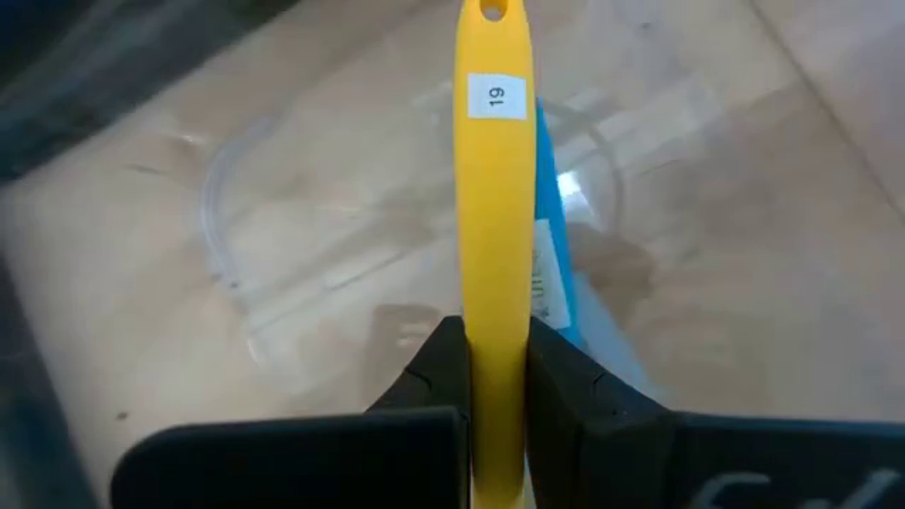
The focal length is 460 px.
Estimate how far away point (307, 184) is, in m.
0.135
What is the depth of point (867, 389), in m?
0.110
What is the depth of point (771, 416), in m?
0.113
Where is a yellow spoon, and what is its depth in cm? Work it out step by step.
Pixel: (495, 75)
Edge pixels: (460, 254), (530, 254)
Size in pixels = 530 - 460 = 70 px
Physical size ≈ 1.3 cm
Depth = focal length × physical size / size in pixels = 460 × 1.3 / 70 = 8.5 cm
